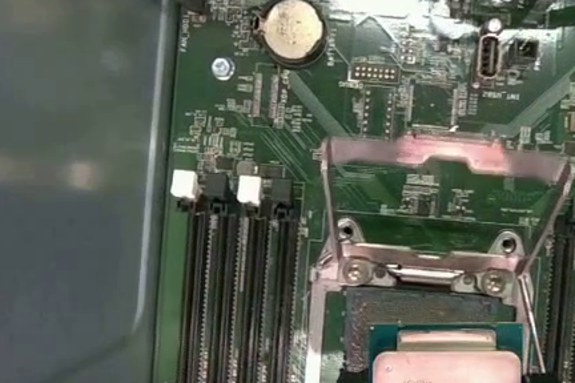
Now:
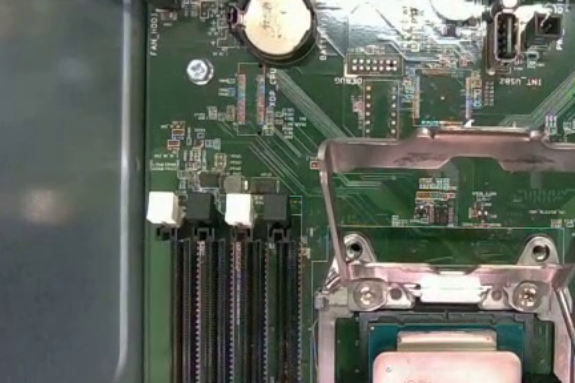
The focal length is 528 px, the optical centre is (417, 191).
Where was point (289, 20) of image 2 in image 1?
[303, 29]
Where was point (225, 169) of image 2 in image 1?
[239, 155]
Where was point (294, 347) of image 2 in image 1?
[288, 314]
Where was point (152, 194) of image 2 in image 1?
[176, 172]
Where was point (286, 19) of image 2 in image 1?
[301, 28]
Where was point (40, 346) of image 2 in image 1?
[78, 291]
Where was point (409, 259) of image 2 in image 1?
[393, 243]
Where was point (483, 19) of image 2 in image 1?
[472, 39]
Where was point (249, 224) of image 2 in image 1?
[257, 203]
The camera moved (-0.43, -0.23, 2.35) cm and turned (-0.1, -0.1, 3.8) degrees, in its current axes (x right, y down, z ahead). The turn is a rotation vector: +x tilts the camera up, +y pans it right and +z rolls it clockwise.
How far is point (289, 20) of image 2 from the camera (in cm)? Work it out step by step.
In image 1: (303, 29)
Lens distortion: small
With the camera's turn undone = (303, 29) rotated by (0.1, 0.1, -3.8) degrees = (293, 36)
Shift in y = 36 - 20 = 16 px
Pixels from centre = 36 - 191 = -155 px
Depth = (focal length * move down - pixels from centre * move ahead) / shift = (528 * (-0.23) - (-155) * 2.35) / 16 = (-121.44 - (-364.25)) / 16 = 242.81 / 16 = 15.2 cm
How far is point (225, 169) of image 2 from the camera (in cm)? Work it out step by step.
In image 1: (239, 155)
Lens distortion: small
With the camera's turn undone = (239, 155) rotated by (0.1, 0.1, -3.8) degrees = (238, 166)
Shift in x = 238 - 225 = 13 px
Pixels from centre = 238 - 417 = -179 px
Depth = (focal length * move right - pixels from centre * move ahead) / shift = (528 * (-0.43) - (-179) * 2.35) / 13 = (-227.04 - (-420.65)) / 13 = 193.61 / 13 = 14.9 cm
